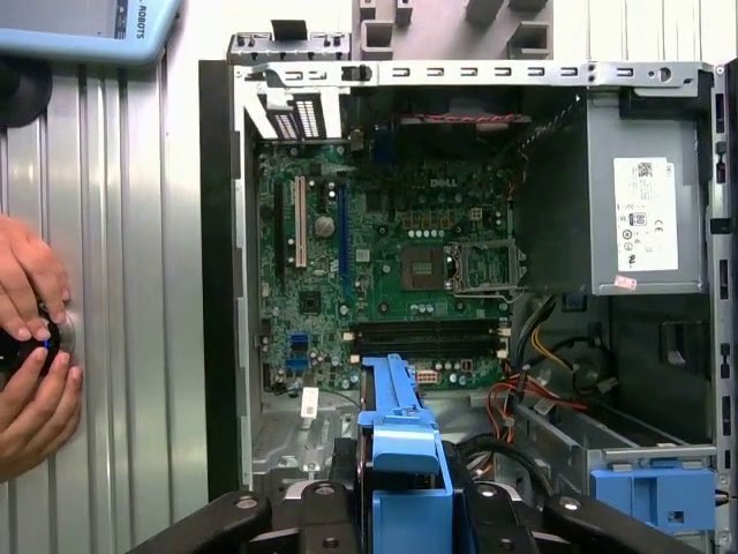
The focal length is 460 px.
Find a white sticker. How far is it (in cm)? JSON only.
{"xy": [644, 179], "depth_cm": 31.1}
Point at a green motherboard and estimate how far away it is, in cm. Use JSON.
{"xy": [385, 259], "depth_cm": 44.6}
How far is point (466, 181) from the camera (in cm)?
44.8
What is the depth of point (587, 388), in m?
0.45
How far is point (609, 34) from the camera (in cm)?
47.5
